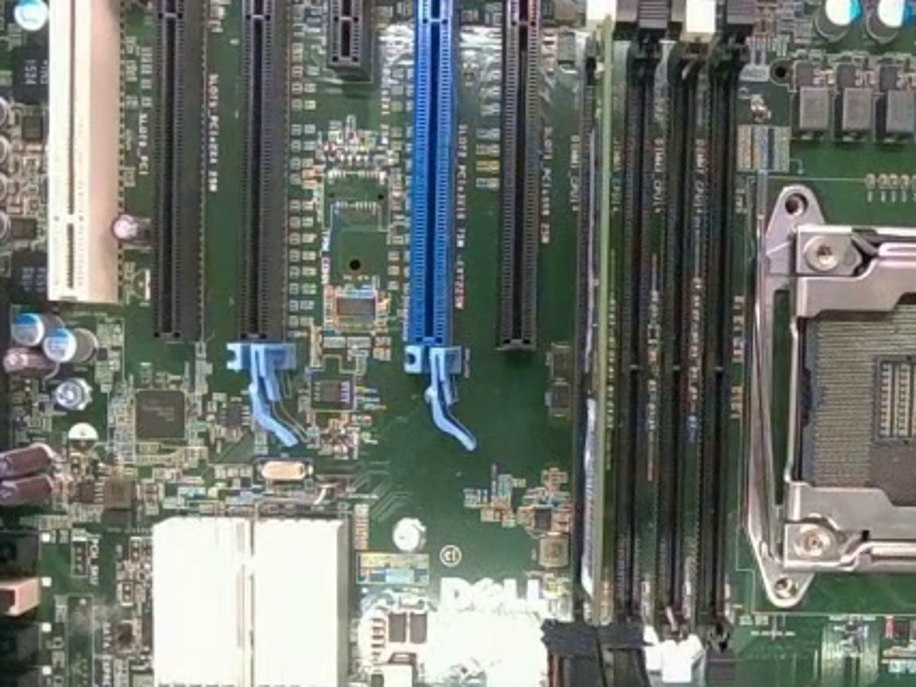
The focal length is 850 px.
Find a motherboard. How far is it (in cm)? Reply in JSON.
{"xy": [706, 258], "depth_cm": 20.5}
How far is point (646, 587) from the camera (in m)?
0.207
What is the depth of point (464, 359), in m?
0.207
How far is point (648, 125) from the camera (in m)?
0.203
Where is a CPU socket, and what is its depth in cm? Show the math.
Location: (912, 449)
Opposite edges: (912, 571), (915, 227)
Span in pixels = √((915 − 912)² + (571 − 227)²) = 344 px
Real span ≈ 8.3 cm
Depth = focal length × real span ÷ span in pixels = 850 × 8.3 ÷ 344 = 20.5 cm
